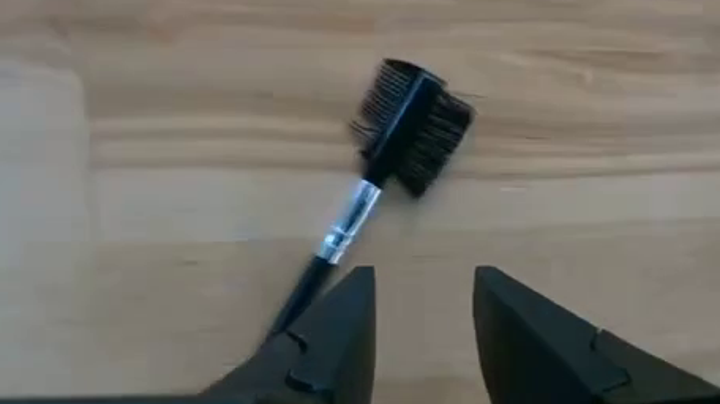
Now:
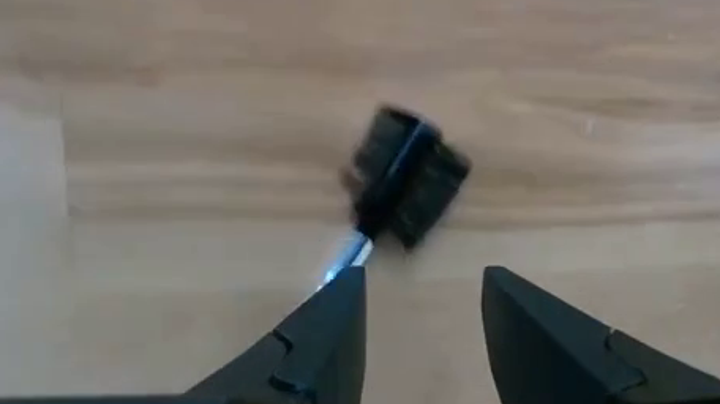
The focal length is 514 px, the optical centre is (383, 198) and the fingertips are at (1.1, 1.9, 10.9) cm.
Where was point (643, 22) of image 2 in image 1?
out of view
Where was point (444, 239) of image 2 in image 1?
[450, 187]
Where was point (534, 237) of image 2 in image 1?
[539, 187]
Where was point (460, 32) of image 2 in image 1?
out of view
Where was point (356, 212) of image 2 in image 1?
[363, 162]
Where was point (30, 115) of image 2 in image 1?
[52, 72]
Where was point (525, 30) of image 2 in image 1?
out of view
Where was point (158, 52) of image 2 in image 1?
[170, 10]
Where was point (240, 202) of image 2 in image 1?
[250, 153]
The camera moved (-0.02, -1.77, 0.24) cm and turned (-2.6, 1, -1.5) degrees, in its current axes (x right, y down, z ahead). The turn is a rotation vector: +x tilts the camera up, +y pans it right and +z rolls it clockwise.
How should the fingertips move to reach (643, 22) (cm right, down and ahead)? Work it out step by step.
Same point in image 1: out of view, so can't triangulate
Depth ≈ 13.0 cm
Right of the camera = (x − centre x) × depth / focal length = (643 − 383) × 13.0 / 514 = 6.6 cm
Down from the camera = (y − centre y) × depth / focal length = (22 − 198) × 13.0 / 514 = -4.5 cm
Offset = (right, down, depth) − fingertips = (6.6, -4.5, 13.0) − (1.1, 1.9, 10.9) = (5.5, -6.4, 2.1) cm
Between the fingers? no
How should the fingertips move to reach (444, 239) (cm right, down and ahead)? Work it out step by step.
Same point in image 1: (450, 187)
Lens distortion: small
Without the rotation = (450, 187) rotated by (2.6, -1, 1.5) degrees = (442, 165)
Disparity in y = 165 − 239 = -74 px
Pixels from centre = 165 − 198 = -33 px
Depth = (focal length × move down − pixels from centre × move ahead) / disparity = (514 × (-1.77) − (-33) × 0.24) / (-74) = (-909.78 − (-7.92)) / (-74) = -901.86 / (-74) = 12.2 cm
Right of the camera = (x − centre x) × depth / focal length = (444 − 383) × 12.2 / 514 = 1.4 cm
Down from the camera = (y − centre y) × depth / focal length = (239 − 198) × 12.2 / 514 = 1.0 cm
Offset = (right, down, depth) − fingertips = (1.4, 1.0, 12.2) − (1.1, 1.9, 10.9) = (0.3, -0.9, 1.3) cm
Between the fingers? no
